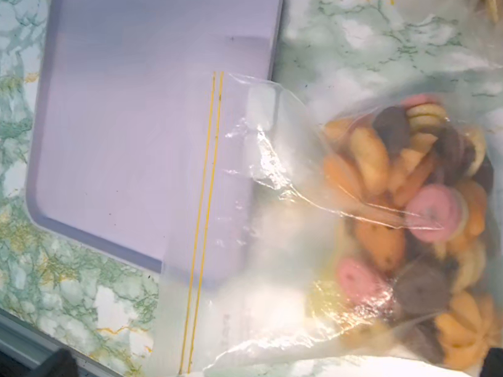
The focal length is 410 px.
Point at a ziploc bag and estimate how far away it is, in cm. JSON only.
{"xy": [333, 231], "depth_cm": 28.7}
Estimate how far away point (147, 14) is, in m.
0.38
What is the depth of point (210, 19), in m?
0.35
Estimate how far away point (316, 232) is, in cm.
29.4
